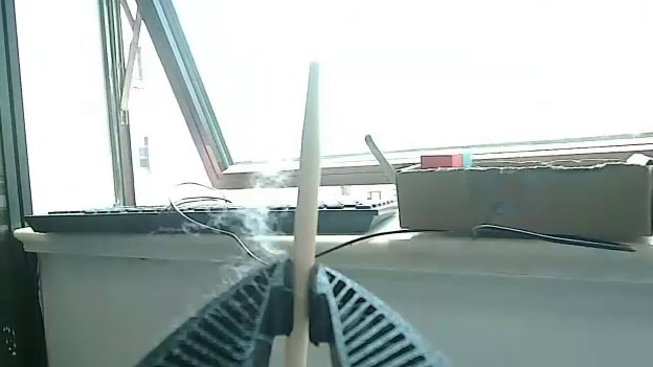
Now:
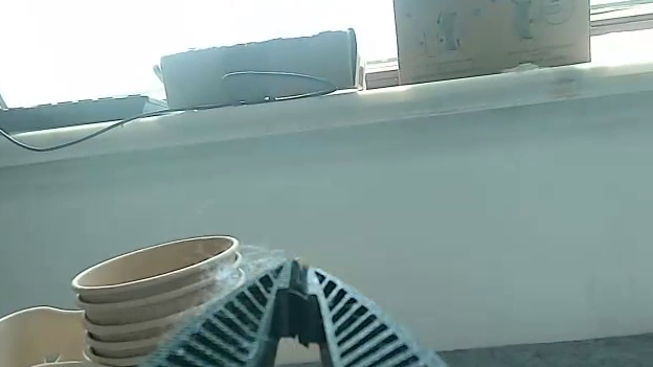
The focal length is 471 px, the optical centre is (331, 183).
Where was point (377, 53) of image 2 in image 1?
[632, 130]
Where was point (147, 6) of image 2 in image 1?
[370, 78]
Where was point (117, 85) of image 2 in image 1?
[334, 151]
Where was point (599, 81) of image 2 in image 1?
out of view
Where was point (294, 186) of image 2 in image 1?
[548, 341]
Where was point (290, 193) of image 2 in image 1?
[541, 349]
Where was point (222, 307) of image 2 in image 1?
on the gripper
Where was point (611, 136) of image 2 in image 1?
out of view
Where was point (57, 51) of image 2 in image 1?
[284, 118]
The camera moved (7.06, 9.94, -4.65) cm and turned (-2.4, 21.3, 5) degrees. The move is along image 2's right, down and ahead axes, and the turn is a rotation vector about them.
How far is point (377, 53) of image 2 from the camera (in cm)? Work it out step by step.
Same point in image 1: (632, 130)
Lens distortion: small
Corrected for the turn = (632, 130) rotated by (2.4, -21.3, -5) degrees = (421, 103)
Disparity in y = 103 − 53 = 50 px
Pixels from centre = 103 − 183 = -80 px
Depth = (focal length × move down − pixels from centre × move ahead) ÷ disparity = (471 × 9.94 − (-80) × (-4.65)) ÷ 50 = (4681.74 − 372) ÷ 50 = 4309.74 ÷ 50 = 86.2 cm
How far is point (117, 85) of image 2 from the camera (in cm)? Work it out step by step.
Same point in image 1: (334, 151)
Lens distortion: small
Corrected for the turn = (334, 151) rotated by (2.4, -21.3, -5) degrees = (147, 136)
Disparity in y = 136 − 85 = 51 px
Pixels from centre = 136 − 183 = -47 px
Depth = (focal length × move down − pixels from centre × move ahead) ÷ disparity = (471 × 9.94 − (-47) × (-4.65)) ÷ 51 = (4681.74 − 218.55) ÷ 51 = 4463.19 ÷ 51 = 87.5 cm
